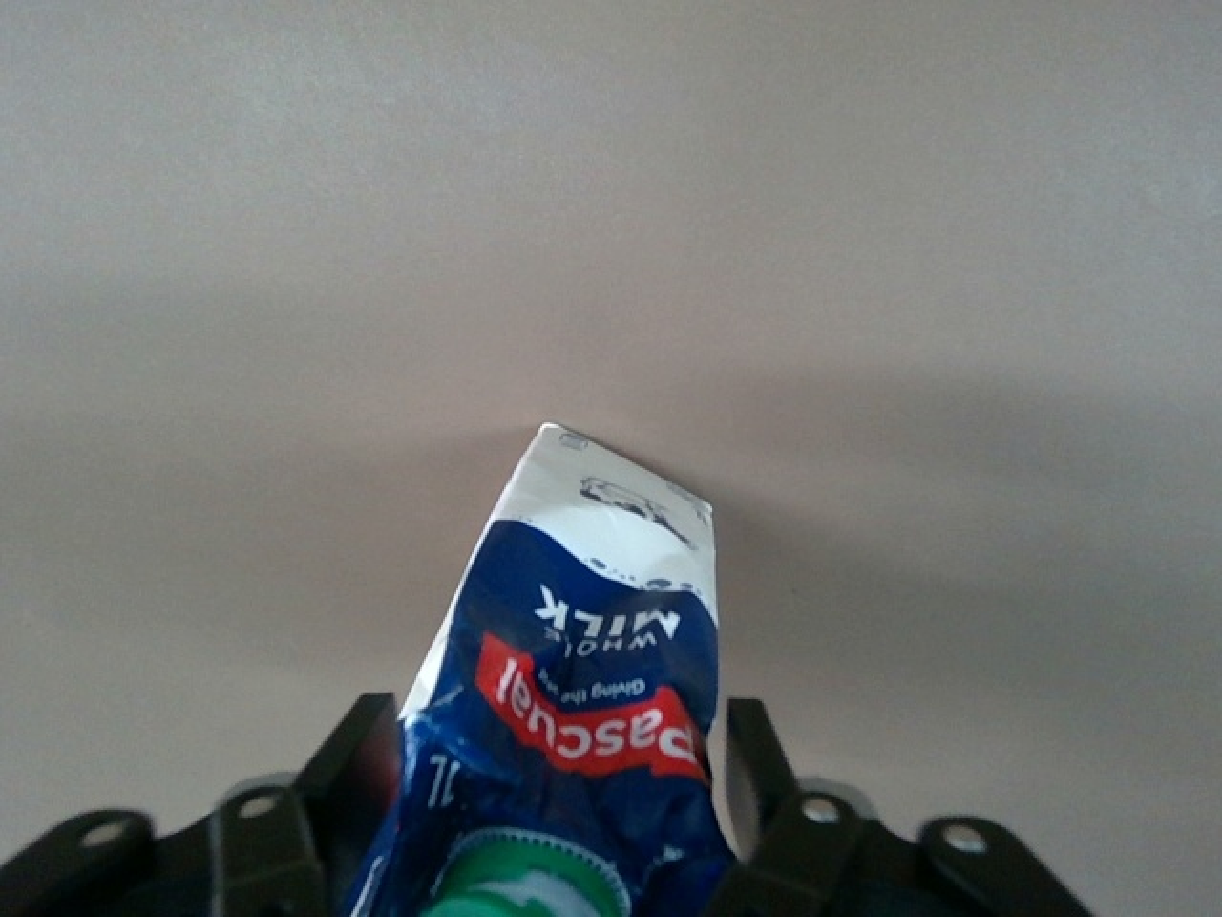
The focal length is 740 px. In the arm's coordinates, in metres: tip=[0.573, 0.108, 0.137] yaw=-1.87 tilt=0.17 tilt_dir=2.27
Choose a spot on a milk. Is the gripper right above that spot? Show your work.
Milk: pixel (583, 640)
Going straight down, the gripper lands at: (616, 521)
Offset right in the picture ≈ 0.004 m
Offset up in the picture ≈ 0.021 m, ignoring height (the point only appears below the landing spot because of the viewpoint)
Picture right, in the arm's axes = (cos(yaw), sin(yaw)) = (cos(-1.87), sin(-1.87)) = (-0.295, -0.956)
Picture up, in the arm's axes = (-sin(yaw), cos(yaw)) = (0.956, -0.295)
Move = offset right × picture right + offset up × picture up = 0.004 × (-0.295, -0.956) + 0.021 × (0.956, -0.295) = (0.019, -0.010) m
Goal = tip + move = (0.573, 0.108) + (0.019, -0.010) = (0.592, 0.098) m
Length of the move = √(0.019² + (-0.010)²) = 0.021 m
Lined up (within 0.02 m)? 0.021 ≥ 0.02, so no
